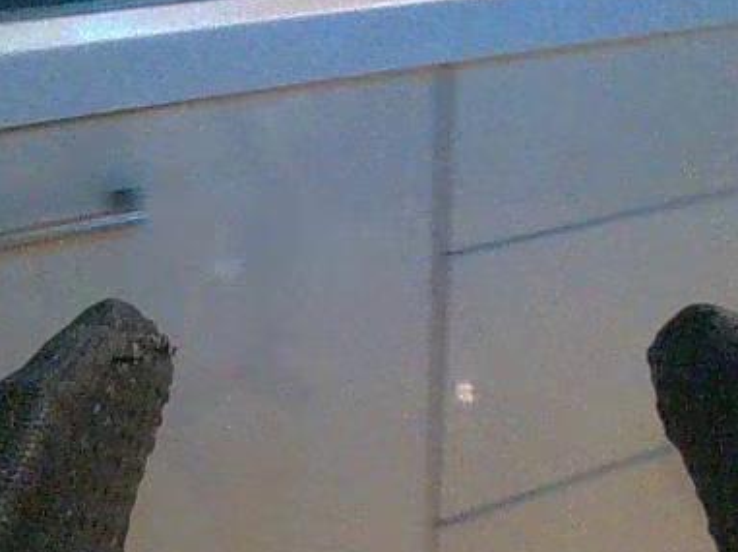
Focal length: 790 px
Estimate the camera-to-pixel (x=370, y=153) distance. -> About 0.463 m.
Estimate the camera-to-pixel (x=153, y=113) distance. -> About 0.398 m.
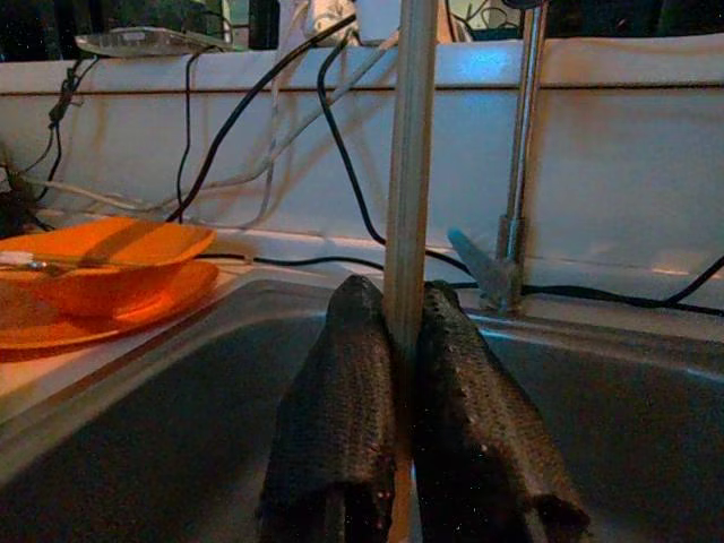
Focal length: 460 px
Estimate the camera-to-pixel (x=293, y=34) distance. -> About 0.496 m.
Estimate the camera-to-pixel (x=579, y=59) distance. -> About 0.358 m.
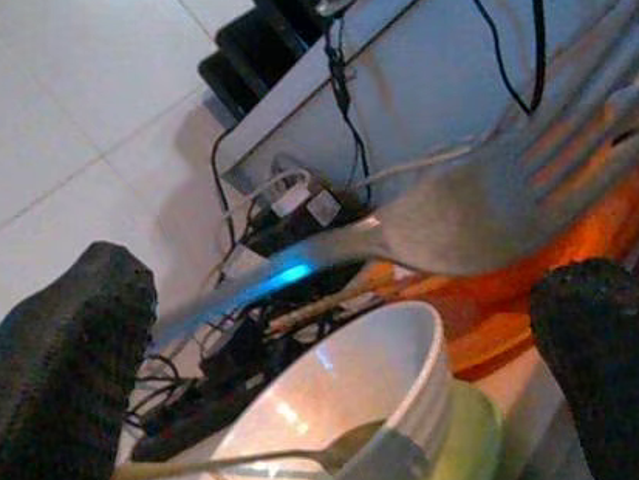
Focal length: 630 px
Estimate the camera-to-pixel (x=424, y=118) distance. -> About 0.612 m.
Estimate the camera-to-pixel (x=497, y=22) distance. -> About 0.491 m.
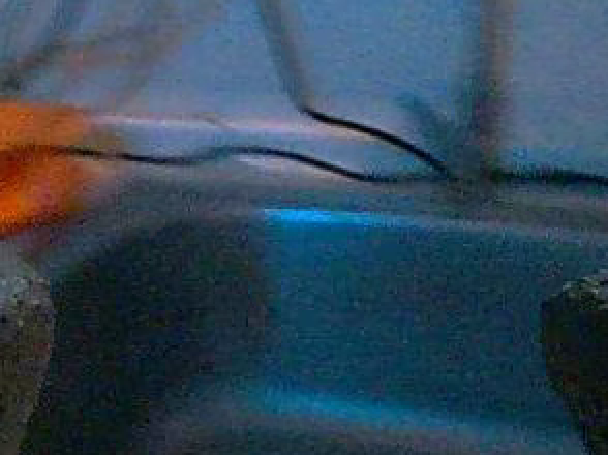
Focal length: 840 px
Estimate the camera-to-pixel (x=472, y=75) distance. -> About 0.610 m.
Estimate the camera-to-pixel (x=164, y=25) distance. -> About 0.645 m.
